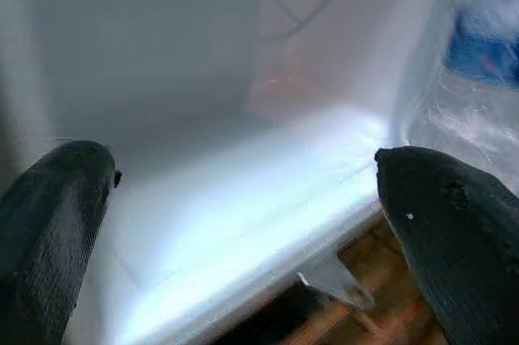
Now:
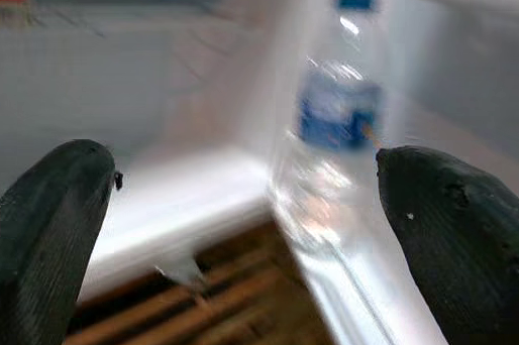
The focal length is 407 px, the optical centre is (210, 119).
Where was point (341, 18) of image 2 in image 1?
out of view
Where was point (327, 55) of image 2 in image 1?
out of view
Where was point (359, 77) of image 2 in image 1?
out of view
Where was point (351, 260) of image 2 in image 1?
out of view
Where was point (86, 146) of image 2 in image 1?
on the gripper
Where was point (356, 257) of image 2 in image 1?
out of view
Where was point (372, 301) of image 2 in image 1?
out of view
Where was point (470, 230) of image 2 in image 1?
on the gripper
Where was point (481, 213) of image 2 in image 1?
on the gripper
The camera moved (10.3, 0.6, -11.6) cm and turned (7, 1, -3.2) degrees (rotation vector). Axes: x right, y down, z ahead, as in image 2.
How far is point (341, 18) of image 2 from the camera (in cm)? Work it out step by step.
Same point in image 1: out of view, so can't triangulate
Estimated depth ≈ 27.6 cm
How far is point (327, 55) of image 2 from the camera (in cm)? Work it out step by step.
Same point in image 1: out of view, so can't triangulate
Estimated depth ≈ 28.7 cm
